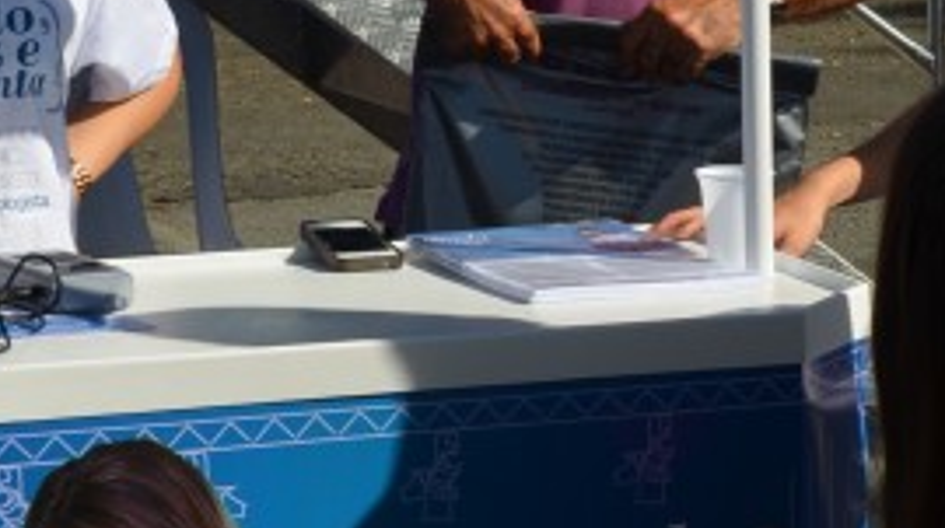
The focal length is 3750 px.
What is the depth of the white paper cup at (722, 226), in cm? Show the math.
Opposite edges: (719, 165), (724, 271)
True size: about 10.9 cm
Apparent size = sqrt((724 - 719)^2 + (271 - 165)^2) = 106 px
Distance = focal length * true size / apparent size = 3750 * 10.9 / 106 = 385.6 cm
